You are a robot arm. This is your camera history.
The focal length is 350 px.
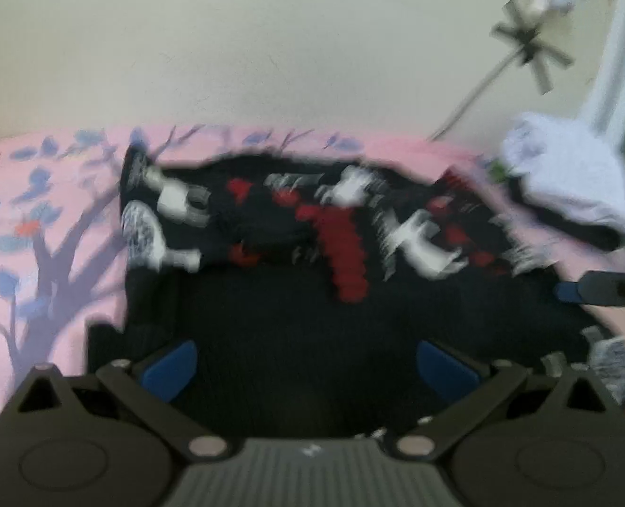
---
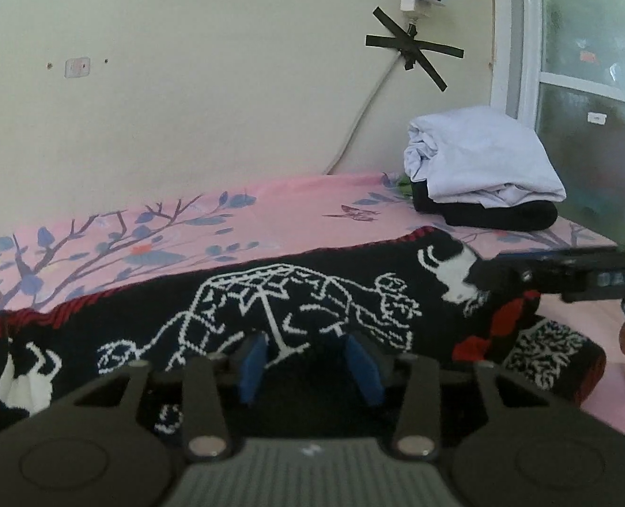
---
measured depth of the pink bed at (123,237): 14.9 inches.
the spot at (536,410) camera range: 2.4 inches.
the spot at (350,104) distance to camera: 20.5 inches.
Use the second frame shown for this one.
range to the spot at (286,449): 2.3 inches.
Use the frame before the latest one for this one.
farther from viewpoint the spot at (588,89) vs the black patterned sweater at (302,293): The spot at (588,89).
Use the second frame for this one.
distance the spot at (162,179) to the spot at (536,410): 19.0 inches.
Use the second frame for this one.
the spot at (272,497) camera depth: 1.8 inches.
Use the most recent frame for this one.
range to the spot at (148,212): 17.2 inches.
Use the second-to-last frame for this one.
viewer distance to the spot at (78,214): 9.7 inches.
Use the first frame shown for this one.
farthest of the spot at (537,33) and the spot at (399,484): The spot at (537,33).
